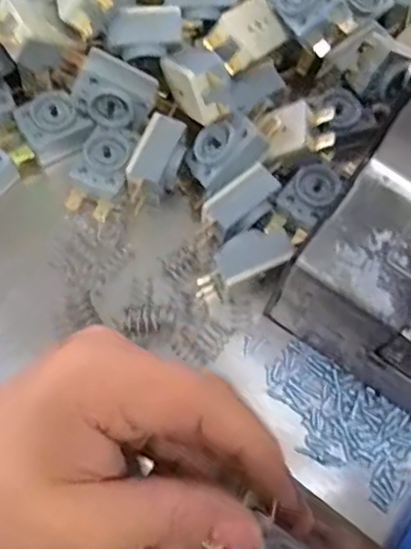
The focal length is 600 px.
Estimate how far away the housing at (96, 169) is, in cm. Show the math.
Edges: (117, 129), (75, 211)
True size ~ 4.6 cm
Size in the image = sqrt((117 - 75)**2 + (211 - 129)**2) = 92 px
Distance from the camera = focal length * true size / size in the image = 600 * 4.6 / 92 = 30.0 cm
